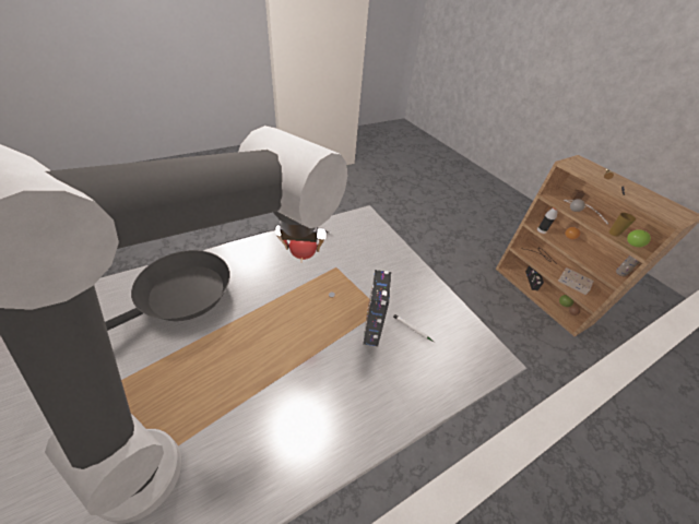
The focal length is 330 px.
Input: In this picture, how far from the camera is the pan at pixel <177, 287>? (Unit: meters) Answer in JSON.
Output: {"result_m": 0.896}
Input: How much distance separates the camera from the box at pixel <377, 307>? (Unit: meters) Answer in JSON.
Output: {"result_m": 0.707}
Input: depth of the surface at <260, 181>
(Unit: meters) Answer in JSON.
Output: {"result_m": 0.385}
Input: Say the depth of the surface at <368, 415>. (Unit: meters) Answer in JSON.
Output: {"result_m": 0.696}
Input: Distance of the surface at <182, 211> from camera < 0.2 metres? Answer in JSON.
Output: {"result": false}
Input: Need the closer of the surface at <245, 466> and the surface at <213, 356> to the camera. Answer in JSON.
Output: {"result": "surface at <245, 466>"}
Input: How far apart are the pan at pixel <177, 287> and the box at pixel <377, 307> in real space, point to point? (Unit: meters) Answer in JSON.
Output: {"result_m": 0.563}
